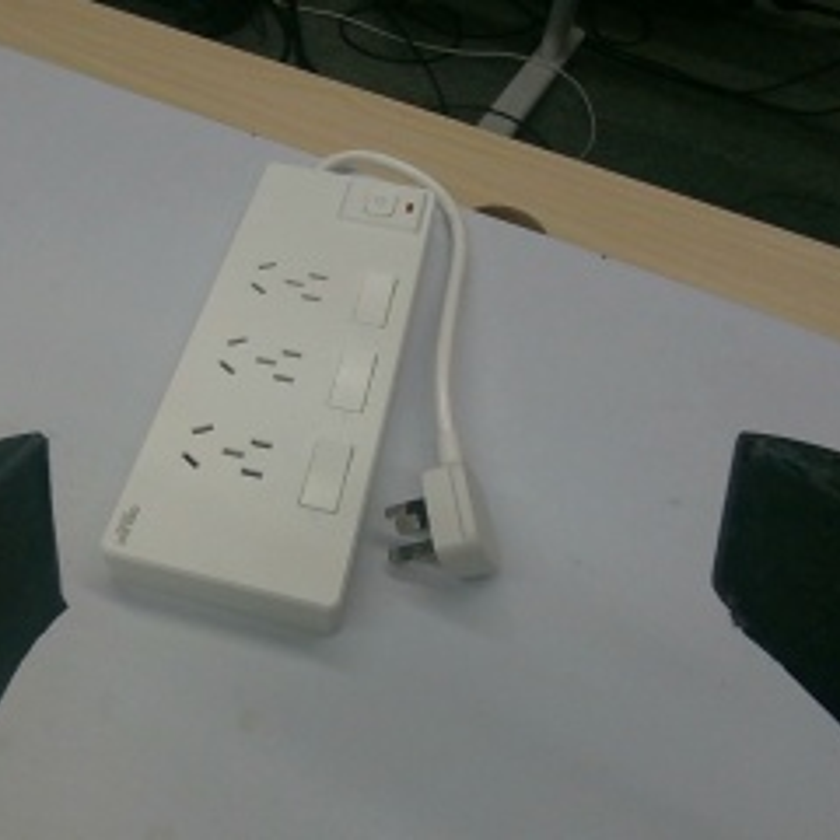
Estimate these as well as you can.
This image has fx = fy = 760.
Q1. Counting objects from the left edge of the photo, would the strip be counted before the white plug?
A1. yes

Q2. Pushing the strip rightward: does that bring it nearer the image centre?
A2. yes

